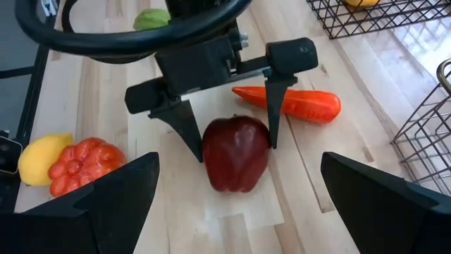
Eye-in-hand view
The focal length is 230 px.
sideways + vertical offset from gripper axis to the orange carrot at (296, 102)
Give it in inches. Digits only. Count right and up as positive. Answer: (3.2, -0.8)
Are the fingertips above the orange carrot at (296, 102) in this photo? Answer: no
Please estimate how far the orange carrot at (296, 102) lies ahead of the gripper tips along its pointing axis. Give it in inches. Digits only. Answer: 7.6
